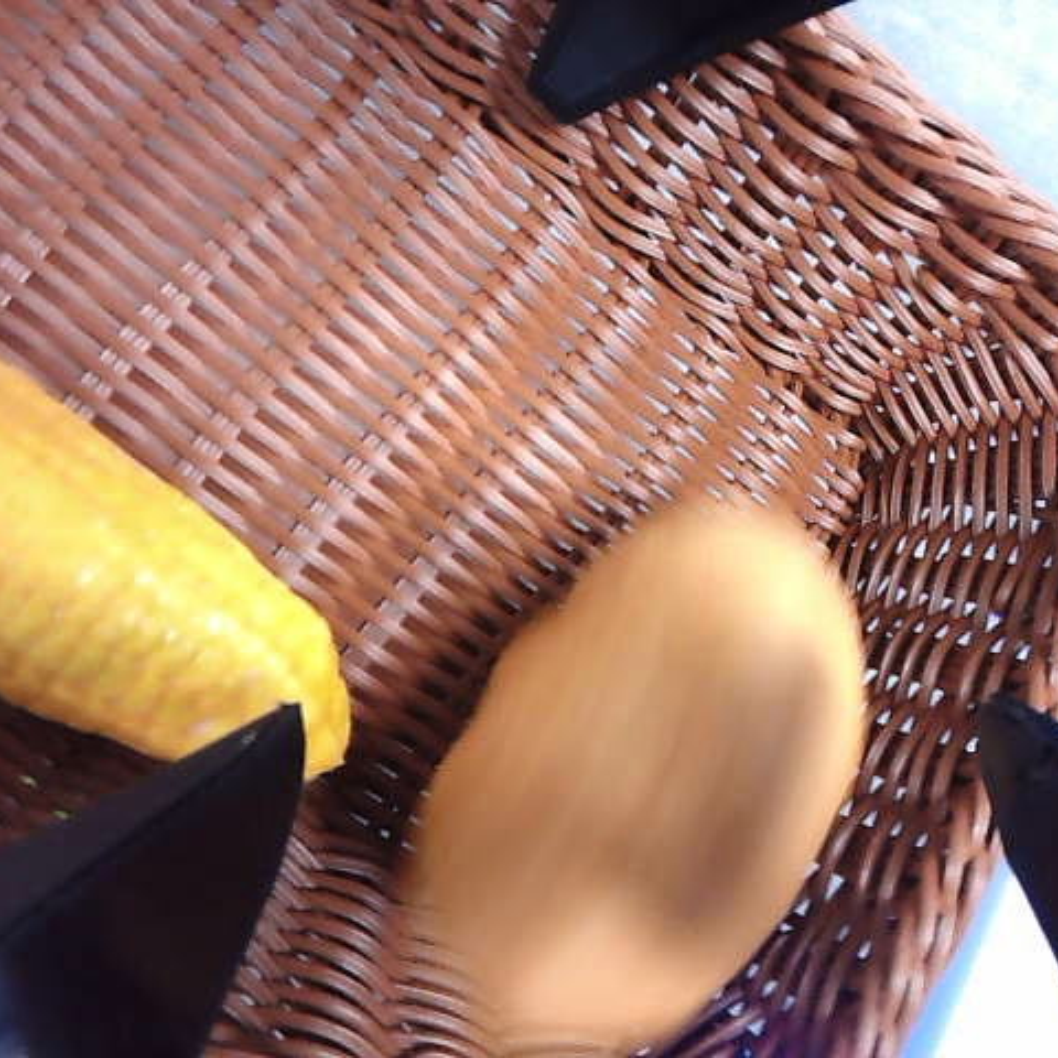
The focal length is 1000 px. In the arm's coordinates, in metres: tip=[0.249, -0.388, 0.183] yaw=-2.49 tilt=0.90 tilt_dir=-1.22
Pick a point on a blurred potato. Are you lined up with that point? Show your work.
Blurred potato: at (640, 818)
Where the gripper would land if lowered straight down: (489, 861)
Error right in the picture ≈ 0.028 m
Error up in the picture ≈ 0.007 m
Picture right, in the arm's axes = (cos(yaw), sin(yaw)) = (cos(-2.49), sin(-2.49)) = (-0.795, -0.606)
Picture up, in the arm's axes = (-sin(yaw), cos(yaw)) = (0.606, -0.795)
Move = error right × picture right + error up × picture up = 0.028 × (-0.795, -0.606) + 0.007 × (0.606, -0.795) = (-0.018, -0.023) m
Goal = tip + move = (0.249, -0.388) + (-0.018, -0.023) = (0.231, -0.411) m
Length of the move = √((-0.018)² + (-0.023)²) = 0.029 m
Lined up (within 0.02 m)? 0.029 ≥ 0.02, so no
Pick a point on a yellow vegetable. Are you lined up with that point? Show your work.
Yellow vegetable: at (102, 598)
Where the gripper would land if lowered straight down: (489, 861)
Error right in the picture ≈ -0.080 m
Error up in the picture ≈ 0.040 m
Picture right, in the arm's axes = (cos(yaw), sin(yaw)) = (cos(-2.49), sin(-2.49)) = (-0.795, -0.606)
Picture up, in the arm's axes = (-sin(yaw), cos(yaw)) = (0.606, -0.795)
Move = error right × picture right + error up × picture up = -0.080 × (-0.795, -0.606) + 0.040 × (0.606, -0.795) = (0.088, 0.017) m
Goal = tip + move = (0.249, -0.388) + (0.088, 0.017) = (0.337, -0.371) m
Length of the move = √(0.088² + 0.017²) = 0.090 m
Lined up (within 0.02 m)? 0.090 ≥ 0.02, so no
